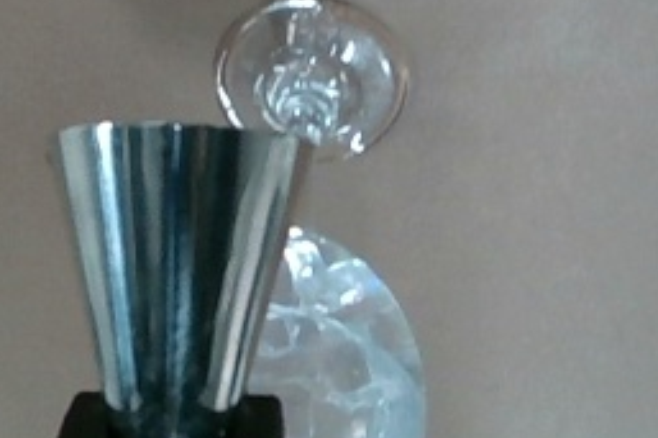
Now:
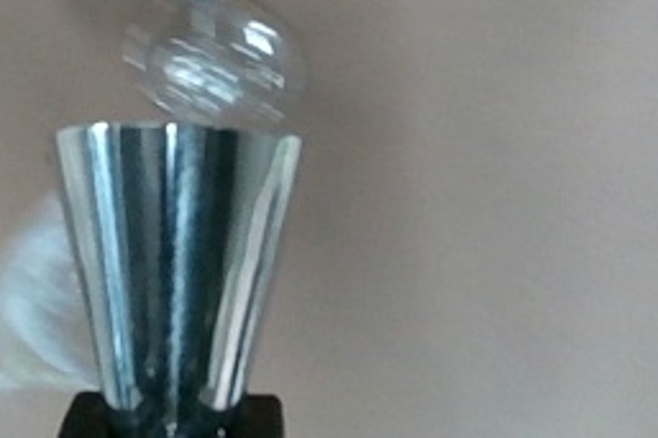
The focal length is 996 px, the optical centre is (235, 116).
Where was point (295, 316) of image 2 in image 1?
hidden
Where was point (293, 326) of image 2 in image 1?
hidden
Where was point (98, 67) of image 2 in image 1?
[173, 88]
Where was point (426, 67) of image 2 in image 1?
[560, 74]
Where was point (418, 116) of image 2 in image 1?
[546, 130]
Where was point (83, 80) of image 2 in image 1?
[154, 103]
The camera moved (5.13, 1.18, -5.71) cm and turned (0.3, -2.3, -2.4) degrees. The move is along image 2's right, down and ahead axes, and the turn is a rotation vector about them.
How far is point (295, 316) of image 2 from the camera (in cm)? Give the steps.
In image 1: hidden, so can't triangulate
Depth ≈ 49.6 cm
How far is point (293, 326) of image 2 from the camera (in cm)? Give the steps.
In image 1: hidden, so can't triangulate
Depth ≈ 50.0 cm
